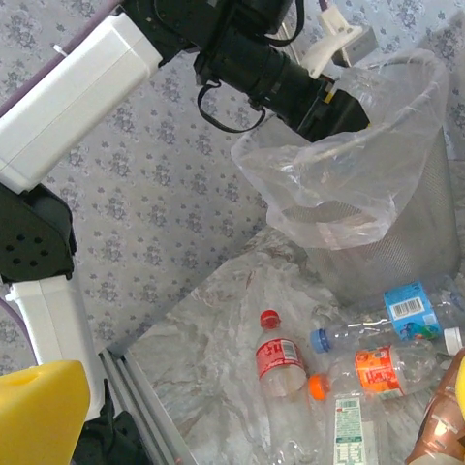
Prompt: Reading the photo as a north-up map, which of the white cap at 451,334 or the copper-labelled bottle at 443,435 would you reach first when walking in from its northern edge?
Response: the white cap

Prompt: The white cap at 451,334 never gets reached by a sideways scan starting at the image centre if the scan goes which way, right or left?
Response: left

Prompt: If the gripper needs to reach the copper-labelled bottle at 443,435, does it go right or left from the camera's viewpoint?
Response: right

